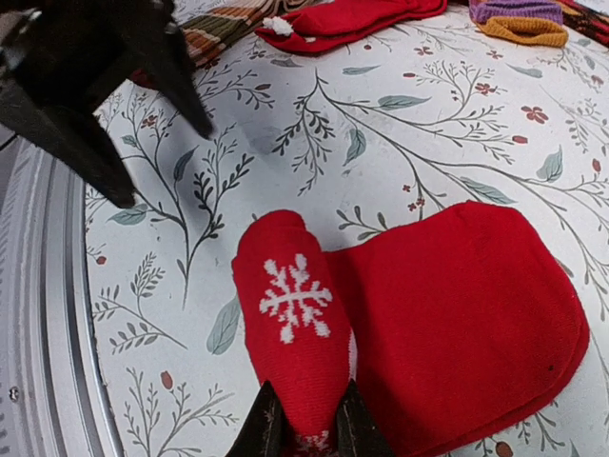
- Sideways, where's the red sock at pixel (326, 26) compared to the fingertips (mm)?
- About 15 mm right.
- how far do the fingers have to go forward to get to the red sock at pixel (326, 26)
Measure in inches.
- Estimated 7.5 in.
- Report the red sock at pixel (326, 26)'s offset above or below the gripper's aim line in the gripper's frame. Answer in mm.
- Move 132 mm up.
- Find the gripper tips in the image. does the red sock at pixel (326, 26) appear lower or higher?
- In the image, the red sock at pixel (326, 26) appears higher than the gripper tips.
